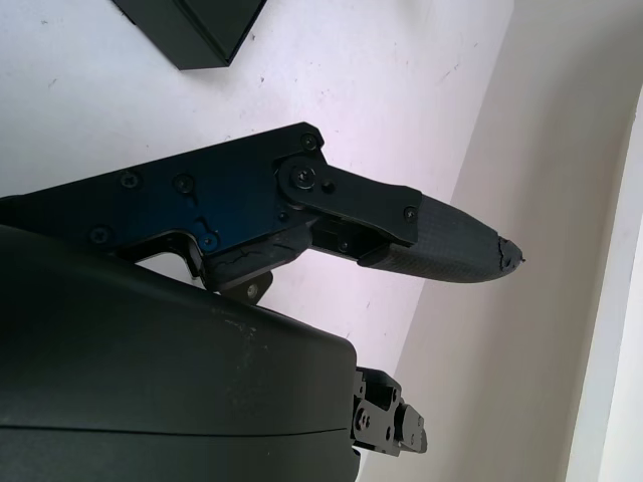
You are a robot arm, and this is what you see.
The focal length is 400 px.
<question>I'm trying to figure out how much farther back point (441,149) is than point (41,127). Any idea?
(A) 737 mm (B) 422 mm</question>
<answer>(B)</answer>
<question>dist point (616,102) to point (403,321)?
(A) 384 mm (B) 625 mm</question>
<answer>(B)</answer>
<question>Point (100,20) — depth?
(A) 328 mm (B) 173 mm</question>
<answer>(B)</answer>
<question>Report the depth value at point (616,102).
(A) 764 mm (B) 391 mm</question>
<answer>(A)</answer>
<question>What's the depth of point (319,267) in this frame?
(A) 737 mm (B) 1516 mm (C) 358 mm (D) 3120 mm</question>
<answer>(C)</answer>
<question>I want to know how far point (403,321) is from the camera.
(A) 578 mm (B) 1149 mm</question>
<answer>(A)</answer>
<question>Camera distance of point (214,369)?
(A) 65 mm (B) 36 mm (C) 20 mm (D) 118 mm</question>
<answer>(A)</answer>
